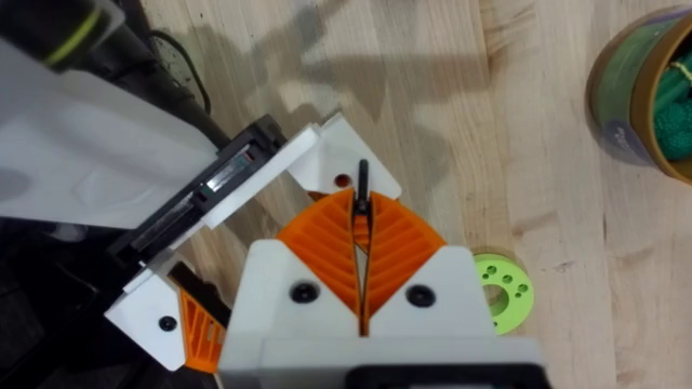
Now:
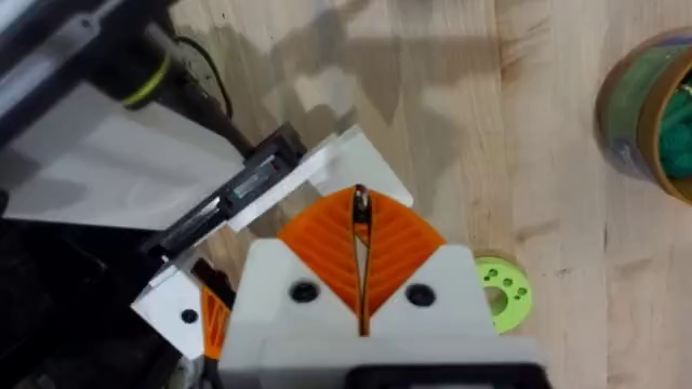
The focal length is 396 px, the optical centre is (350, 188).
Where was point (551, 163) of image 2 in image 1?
[545, 153]
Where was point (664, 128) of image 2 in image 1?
[657, 108]
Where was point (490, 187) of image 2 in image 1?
[483, 180]
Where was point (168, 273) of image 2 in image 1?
[142, 278]
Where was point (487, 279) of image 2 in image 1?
[486, 277]
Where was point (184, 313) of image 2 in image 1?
[162, 321]
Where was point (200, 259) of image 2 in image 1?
[179, 263]
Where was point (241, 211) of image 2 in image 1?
[217, 206]
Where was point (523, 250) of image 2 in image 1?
[521, 244]
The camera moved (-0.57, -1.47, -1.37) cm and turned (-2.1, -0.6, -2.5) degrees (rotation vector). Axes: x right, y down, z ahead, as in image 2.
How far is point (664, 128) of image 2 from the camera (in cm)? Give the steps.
Match in image 1: (657, 108)
Lens distortion: small
Corrected for the turn = (657, 108) rotated by (2.1, 0.6, 2.5) degrees = (670, 106)
Parallax in y = 106 - 128 = -22 px
Pixels from centre = 106 - 188 = -82 px
Depth = (focal length * move down - pixels from centre * move ahead) / parallax = (396 * (-1.47) - (-82) * (-1.37)) / (-22) = (-582.12 - 112.34) / (-22) = -694.46 / (-22) = 31.6 cm
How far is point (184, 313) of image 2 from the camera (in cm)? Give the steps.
Match in image 1: (162, 321)
Lens distortion: small
Corrected for the turn = (162, 321) rotated by (2.1, 0.6, 2.5) degrees = (164, 296)
Parallax in x = 164 - 184 = -20 px
Pixels from centre = 164 - 350 = -186 px
Depth = (focal length * move right - pixels from centre * move ahead) / parallax = (396 * (-0.57) - (-186) * (-1.37)) / (-20) = (-225.72 - 254.82) / (-20) = -480.54 / (-20) = 24.0 cm
